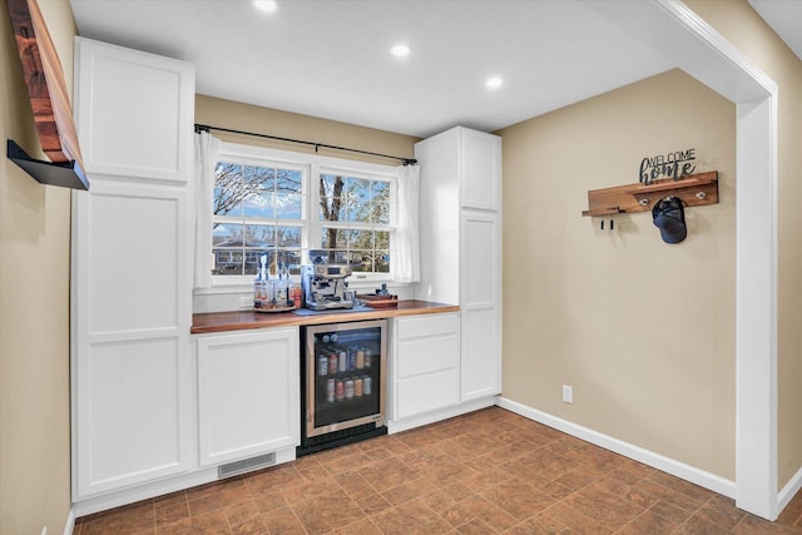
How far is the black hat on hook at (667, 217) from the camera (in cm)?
266.2
